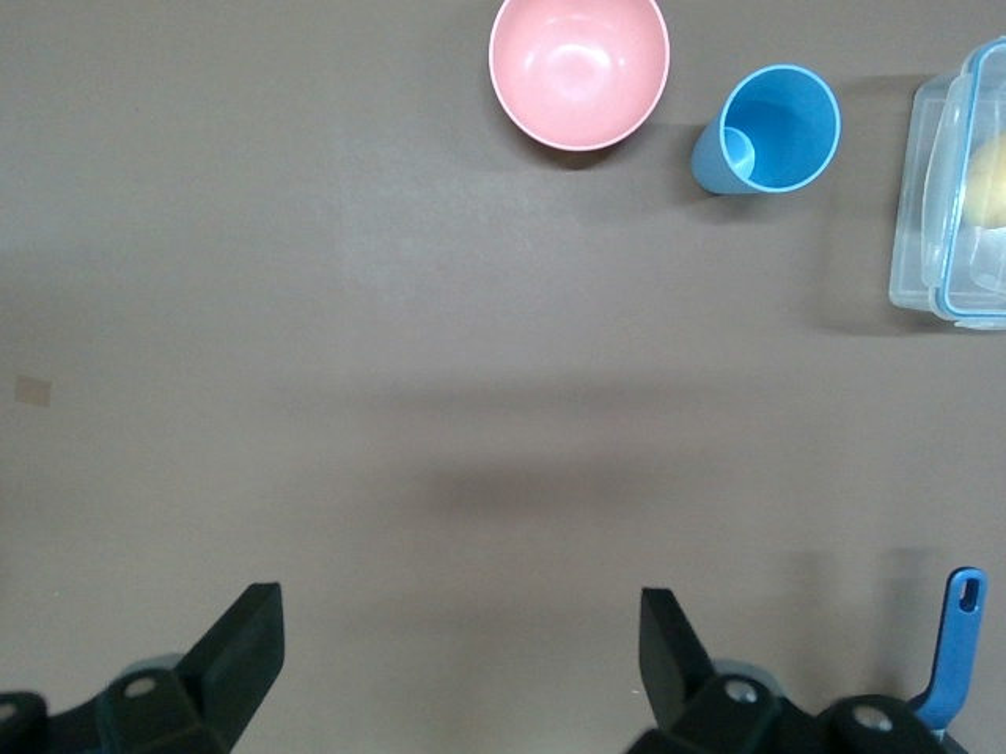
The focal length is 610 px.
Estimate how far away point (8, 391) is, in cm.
53.5
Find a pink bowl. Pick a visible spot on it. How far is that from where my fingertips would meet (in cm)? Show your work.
Where the fingertips would meet: at (467, 600), depth ≈ 16.4 cm
Pink bowl: at (577, 66), depth ≈ 49.0 cm
Ahead = object depth - fingertip depth = 49.0 - 16.4 = 32.6 cm
Right of the fingertips ≈ 6.8 cm
Down from the fingertips ≈ -31.3 cm
Distance = sqrt(ahead^2 + right^2 + down^2) = sqrt(32.6^2 + 6.8^2 + (-31.3)^2) = 45.7 cm
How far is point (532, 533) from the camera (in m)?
0.564
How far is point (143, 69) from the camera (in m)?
0.497
